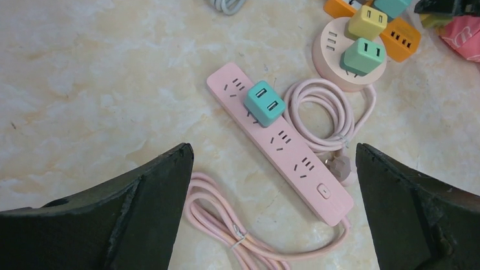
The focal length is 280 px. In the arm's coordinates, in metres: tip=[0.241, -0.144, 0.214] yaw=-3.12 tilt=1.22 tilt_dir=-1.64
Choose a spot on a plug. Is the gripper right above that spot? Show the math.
Plug: pixel (264, 103)
Where the gripper would land: (233, 185)
Offset right in the picture: about 0.020 m
Offset up in the picture: about 0.077 m
Picture right, in the arm's axes = (cos(yaw), sin(yaw)) = (cos(-3.12), sin(-3.12)) = (-1.000, -0.022)
Picture up, in the arm's axes = (-sin(yaw), cos(yaw)) = (0.022, -1.000)
Move = offset right * picture right + offset up * picture up = 0.020 * (-1.000, -0.022) + 0.077 * (0.022, -1.000) = (-0.018, -0.077) m
New position = tip + move = (0.241, -0.144) + (-0.018, -0.077) = (0.223, -0.221) m
Distance to move = sqrt((-0.018)^2 + (-0.077)^2) = 0.079 m
Lined up (within 0.02 m)? 0.079 >= 0.02, so no
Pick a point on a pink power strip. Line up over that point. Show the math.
Pink power strip: pixel (277, 140)
Where the gripper would land: (233, 185)
Offset right in the picture: about 0.046 m
Offset up in the picture: about 0.051 m
Picture right, in the arm's axes = (cos(yaw), sin(yaw)) = (cos(-3.12), sin(-3.12)) = (-1.000, -0.022)
Picture up, in the arm's axes = (-sin(yaw), cos(yaw)) = (0.022, -1.000)
Move = offset right * picture right + offset up * picture up = 0.046 * (-1.000, -0.022) + 0.051 * (0.022, -1.000) = (-0.045, -0.052) m
New position = tip + move = (0.241, -0.144) + (-0.045, -0.052) = (0.196, -0.196) m
Distance to move = sqrt((-0.045)^2 + (-0.052)^2) = 0.069 m
Lined up to begin with (within 0.02 m)? 0.069 >= 0.02, so no
